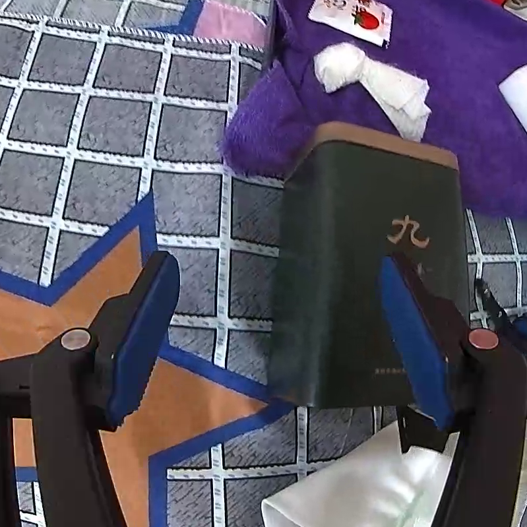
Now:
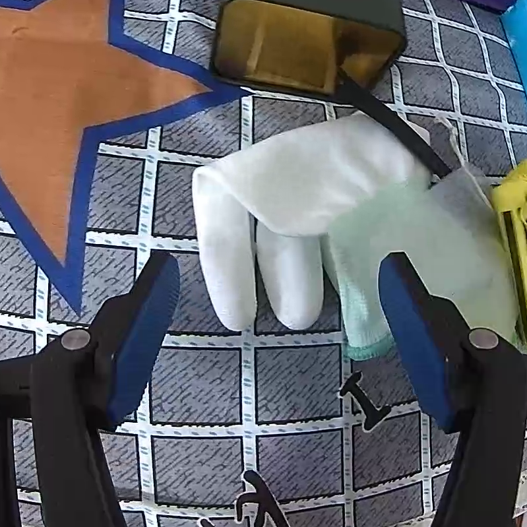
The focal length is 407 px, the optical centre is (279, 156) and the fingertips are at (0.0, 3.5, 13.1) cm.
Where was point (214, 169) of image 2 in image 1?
[278, 502]
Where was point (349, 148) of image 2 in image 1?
[397, 466]
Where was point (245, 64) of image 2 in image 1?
[303, 391]
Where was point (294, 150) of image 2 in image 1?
[350, 477]
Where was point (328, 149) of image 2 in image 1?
[378, 470]
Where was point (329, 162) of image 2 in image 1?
[378, 481]
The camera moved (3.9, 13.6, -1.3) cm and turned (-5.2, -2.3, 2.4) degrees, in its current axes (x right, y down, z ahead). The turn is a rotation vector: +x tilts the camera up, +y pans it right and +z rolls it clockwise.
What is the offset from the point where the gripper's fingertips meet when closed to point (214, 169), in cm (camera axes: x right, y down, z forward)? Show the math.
Match in image 1: (278, 502)
Lens distortion: too large to triangulate
Estimated depth ≈ 15.6 cm
Right of the camera = (x - centre x) * depth / focal length = (214 - 279) * 15.6 / 407 = -2.5 cm
Down from the camera = (y - centre y) * depth / focal length = (169 - 156) * 15.6 / 407 = 0.5 cm
Offset = (right, down, depth) - fingertips = (-2.5, 0.5, 15.6) - (0.0, 3.5, 13.1) = (-2.5, -3.0, 2.5) cm
If I closed now, would that point be between the fingertips? no
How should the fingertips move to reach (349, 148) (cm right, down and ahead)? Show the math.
Match in image 1: (397, 466)
Lens distortion: too large to triangulate
Estimated depth ≈ 17.1 cm
Right of the camera = (x - centre x) * depth / focal length = (349 - 279) * 17.1 / 407 = 2.9 cm
Down from the camera = (y - centre y) * depth / focal length = (148 - 156) * 17.1 / 407 = -0.3 cm
Offset = (right, down, depth) - fingertips = (2.9, -0.3, 17.1) - (0.0, 3.5, 13.1) = (2.9, -3.8, 4.0) cm
If I closed now, would that point be between the fingertips? no
